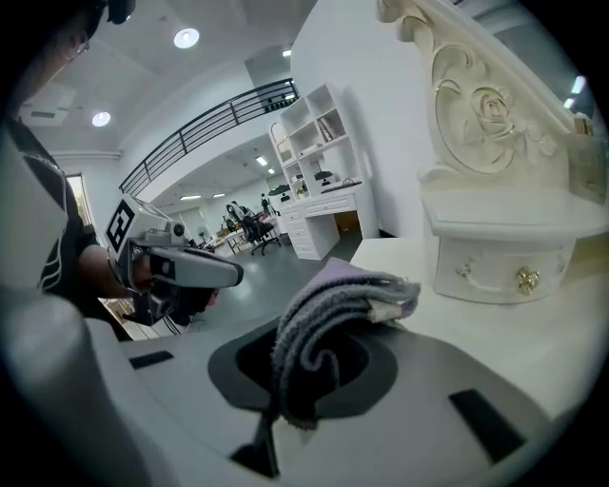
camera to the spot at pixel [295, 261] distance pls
2.021 m

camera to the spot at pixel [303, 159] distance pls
1.678 m

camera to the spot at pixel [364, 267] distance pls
0.220 m

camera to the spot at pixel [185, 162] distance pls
2.616 m

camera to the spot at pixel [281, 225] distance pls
2.646 m

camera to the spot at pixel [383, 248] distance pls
0.246 m

